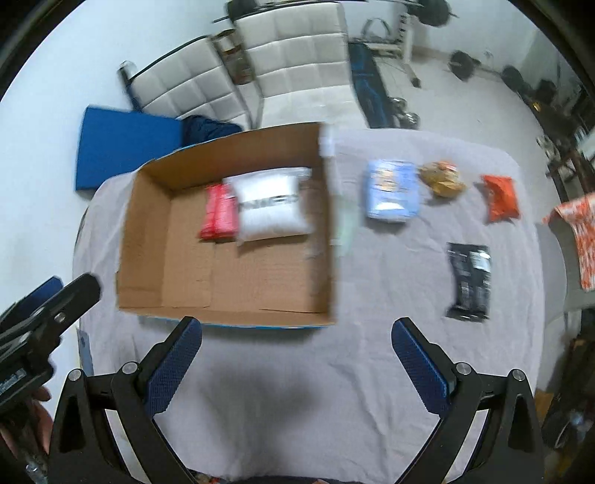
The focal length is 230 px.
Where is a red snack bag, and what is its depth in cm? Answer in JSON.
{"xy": [219, 216], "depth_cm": 35.6}
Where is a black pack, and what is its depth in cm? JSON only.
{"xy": [469, 281], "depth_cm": 28.1}
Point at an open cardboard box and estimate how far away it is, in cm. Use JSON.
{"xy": [149, 294], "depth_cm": 35.8}
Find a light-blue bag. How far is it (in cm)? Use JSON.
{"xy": [392, 190], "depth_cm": 31.0}
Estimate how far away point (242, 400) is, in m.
0.309
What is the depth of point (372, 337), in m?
0.299
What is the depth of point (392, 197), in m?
0.310
